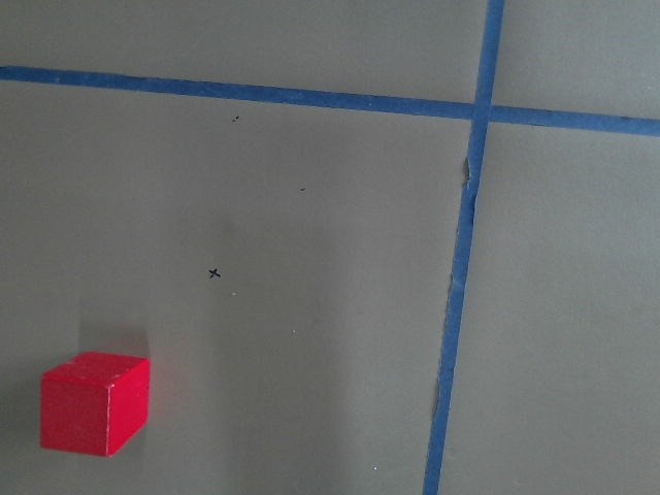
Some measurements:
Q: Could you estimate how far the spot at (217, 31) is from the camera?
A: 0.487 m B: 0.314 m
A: B
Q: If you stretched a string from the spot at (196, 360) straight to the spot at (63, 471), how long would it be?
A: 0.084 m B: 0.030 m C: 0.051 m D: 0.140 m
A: D
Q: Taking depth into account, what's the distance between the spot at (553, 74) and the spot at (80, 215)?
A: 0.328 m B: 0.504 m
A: A
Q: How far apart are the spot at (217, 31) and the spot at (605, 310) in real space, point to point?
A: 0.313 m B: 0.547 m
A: A
